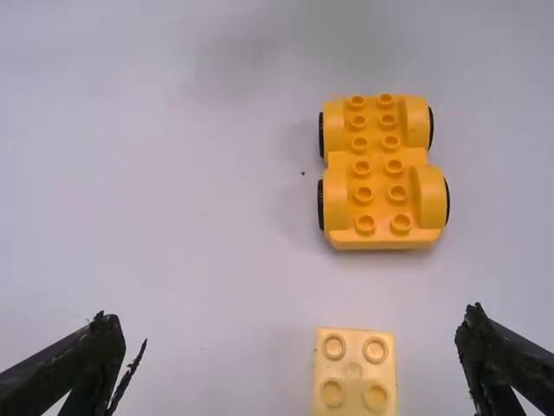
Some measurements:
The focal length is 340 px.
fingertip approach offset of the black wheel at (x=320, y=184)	88mm
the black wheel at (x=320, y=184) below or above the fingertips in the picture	above
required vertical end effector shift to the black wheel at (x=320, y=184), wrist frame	up: 10mm
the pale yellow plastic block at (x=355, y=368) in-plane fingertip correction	right: 27mm, down: 40mm
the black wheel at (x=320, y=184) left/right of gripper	right
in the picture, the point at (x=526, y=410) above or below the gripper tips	below
